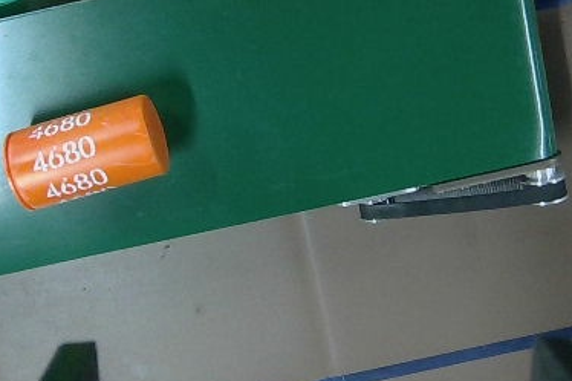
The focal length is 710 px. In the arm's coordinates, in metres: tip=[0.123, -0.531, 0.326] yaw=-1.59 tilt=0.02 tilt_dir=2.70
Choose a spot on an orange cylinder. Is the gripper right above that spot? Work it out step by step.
Orange cylinder: pixel (97, 150)
Spot straight below the gripper: (284, 149)
Offset right in the picture: about -0.104 m
Offset up in the picture: about 0.006 m
Picture right, in the arm's axes = (cos(yaw), sin(yaw)) = (cos(-1.59), sin(-1.59)) = (-0.019, -1.000)
Picture up, in the arm's axes = (-sin(yaw), cos(yaw)) = (1.000, -0.019)
Move = offset right * picture right + offset up * picture up = -0.104 * (-0.019, -1.000) + 0.006 * (1.000, -0.019) = (0.008, 0.104) m
Goal = tip + move = (0.123, -0.531) + (0.008, 0.104) = (0.131, -0.427) m
Length of the move = sqrt(0.008^2 + 0.104^2) = 0.104 m
Lined up (within 0.02 m)? 0.104 >= 0.02, so no
